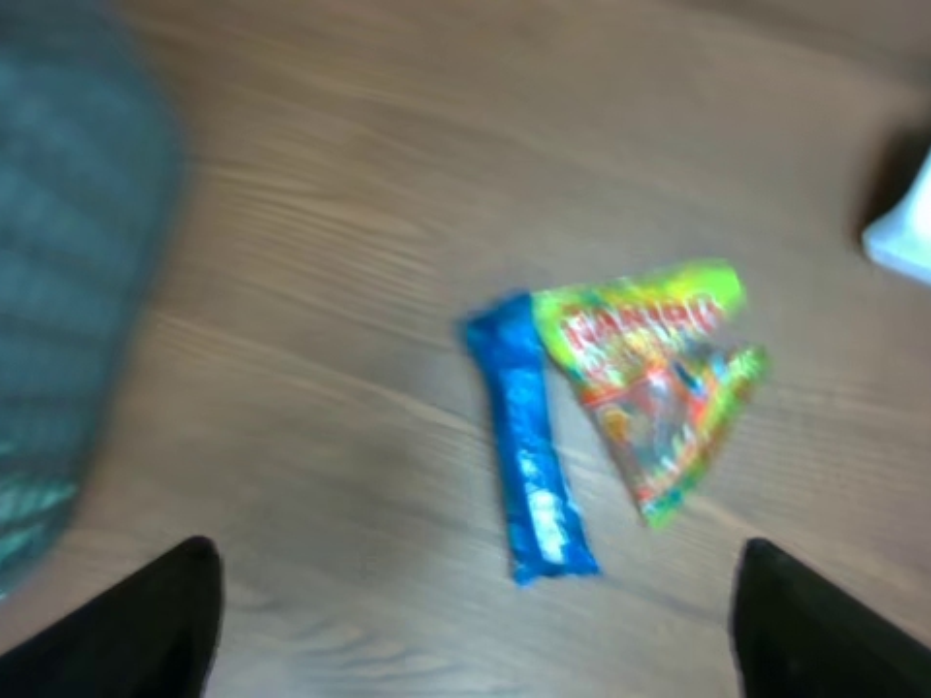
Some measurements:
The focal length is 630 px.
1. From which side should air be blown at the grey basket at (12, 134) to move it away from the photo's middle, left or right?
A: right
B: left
A
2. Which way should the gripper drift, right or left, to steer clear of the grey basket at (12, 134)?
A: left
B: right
B
